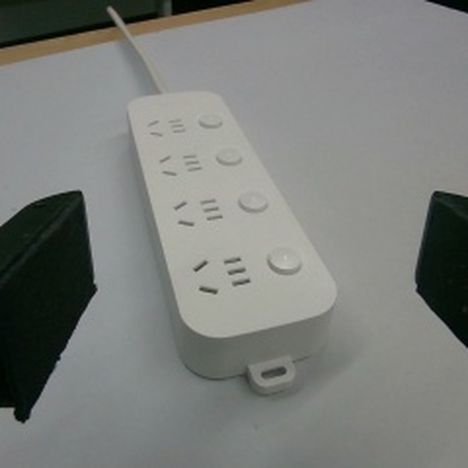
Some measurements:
Looking at the gripper camera image, is the power strip narrower than 13 cm? (yes/no)
=> Yes
camera frame: the location of the round white button near (285, 258) relative to the power strip near (250, 285), as left/right, up/down, forward/back distances? (Unit: cm)
=> Right: 1.6 cm, up: 1.1 cm, forward: 0.8 cm
